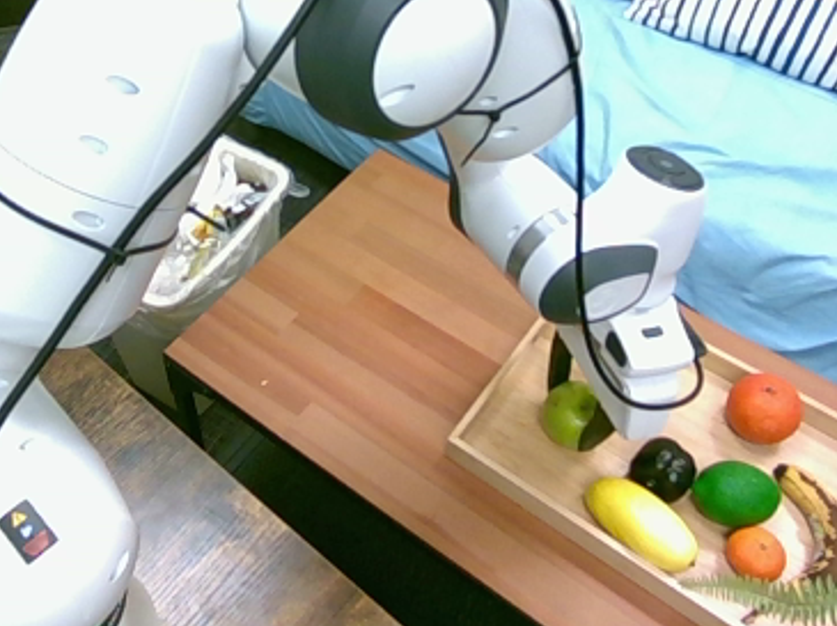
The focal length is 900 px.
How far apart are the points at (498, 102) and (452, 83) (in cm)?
13.5
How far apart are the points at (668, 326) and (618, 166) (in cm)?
16.2
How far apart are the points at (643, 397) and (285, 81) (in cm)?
52.5
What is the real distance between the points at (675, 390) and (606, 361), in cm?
7.0
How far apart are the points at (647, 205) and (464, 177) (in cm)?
14.8
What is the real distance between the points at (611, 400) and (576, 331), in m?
0.08
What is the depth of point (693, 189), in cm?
73.1
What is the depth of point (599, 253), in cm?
70.9
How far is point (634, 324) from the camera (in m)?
0.80
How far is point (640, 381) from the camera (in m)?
0.79
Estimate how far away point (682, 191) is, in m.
0.72
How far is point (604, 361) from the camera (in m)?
0.85
